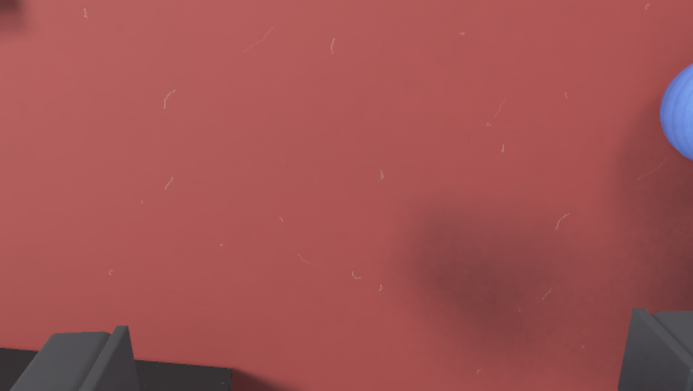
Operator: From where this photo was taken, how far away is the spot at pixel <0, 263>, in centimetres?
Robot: Around 22.6 cm
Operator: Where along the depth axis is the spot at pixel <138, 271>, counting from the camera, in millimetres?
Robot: Around 232 mm
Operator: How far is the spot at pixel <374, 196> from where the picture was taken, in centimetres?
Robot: Around 22.7 cm
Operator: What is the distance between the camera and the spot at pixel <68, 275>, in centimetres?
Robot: Around 23.0 cm
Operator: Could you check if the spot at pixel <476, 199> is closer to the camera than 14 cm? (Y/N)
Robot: N
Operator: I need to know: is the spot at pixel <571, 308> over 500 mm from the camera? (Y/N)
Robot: N
